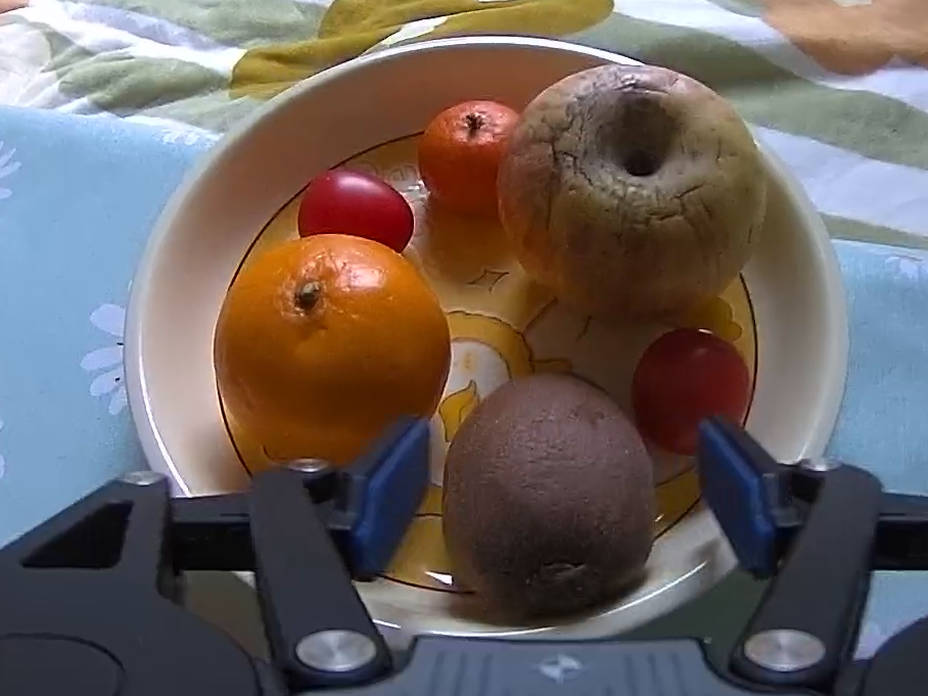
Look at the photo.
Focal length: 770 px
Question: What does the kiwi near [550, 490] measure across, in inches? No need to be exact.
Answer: Around 2 in

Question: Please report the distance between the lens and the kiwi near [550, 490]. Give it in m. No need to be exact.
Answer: Around 0.15 m

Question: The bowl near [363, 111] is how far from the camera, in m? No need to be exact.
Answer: Around 0.26 m

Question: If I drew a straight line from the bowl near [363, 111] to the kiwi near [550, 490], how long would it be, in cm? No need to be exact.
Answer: Around 16 cm

